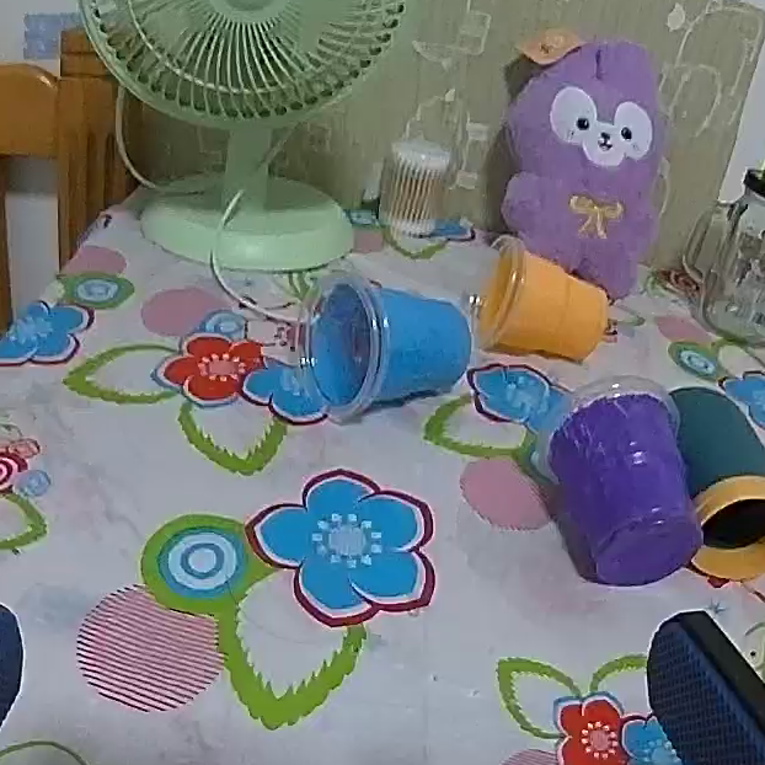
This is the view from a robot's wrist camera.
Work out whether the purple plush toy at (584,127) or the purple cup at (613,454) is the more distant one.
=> purple plush toy
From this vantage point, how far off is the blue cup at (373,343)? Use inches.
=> 15.0
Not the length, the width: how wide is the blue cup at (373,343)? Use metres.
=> 0.094
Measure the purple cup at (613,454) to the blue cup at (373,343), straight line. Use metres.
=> 0.130
